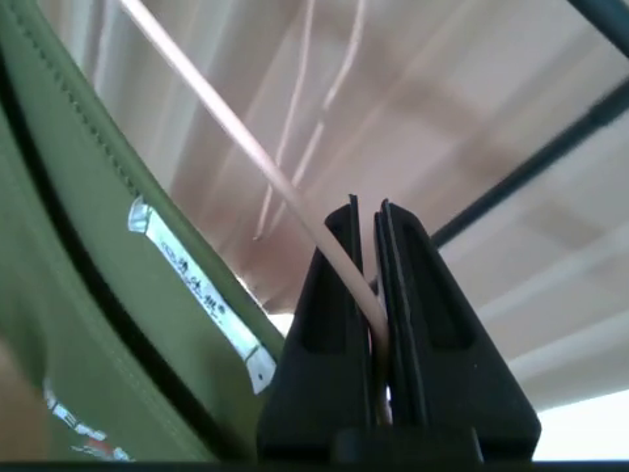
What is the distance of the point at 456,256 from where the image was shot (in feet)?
2.890

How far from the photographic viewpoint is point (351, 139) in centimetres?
72.5

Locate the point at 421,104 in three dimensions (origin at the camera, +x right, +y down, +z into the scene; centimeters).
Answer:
(16.5, -20.3, 64.4)

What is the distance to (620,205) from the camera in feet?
2.246

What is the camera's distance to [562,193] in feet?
2.318

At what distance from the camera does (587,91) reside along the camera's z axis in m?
0.563

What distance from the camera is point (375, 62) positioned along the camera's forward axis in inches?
24.07

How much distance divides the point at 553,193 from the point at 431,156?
22.5cm

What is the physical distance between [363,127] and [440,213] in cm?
23.3

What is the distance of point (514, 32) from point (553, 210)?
0.347m

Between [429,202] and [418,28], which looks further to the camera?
[429,202]

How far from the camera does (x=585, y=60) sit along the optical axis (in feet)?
1.749

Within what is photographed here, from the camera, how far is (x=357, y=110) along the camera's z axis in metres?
0.679

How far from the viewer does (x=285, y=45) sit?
641mm

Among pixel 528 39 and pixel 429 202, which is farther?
pixel 429 202

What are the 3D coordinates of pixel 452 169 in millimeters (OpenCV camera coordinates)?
(242, -115, 727)

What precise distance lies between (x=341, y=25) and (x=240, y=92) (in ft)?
0.747

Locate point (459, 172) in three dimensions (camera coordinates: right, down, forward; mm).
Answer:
(254, -111, 727)

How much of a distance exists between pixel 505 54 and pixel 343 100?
0.241m

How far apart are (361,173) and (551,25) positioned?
37.5cm
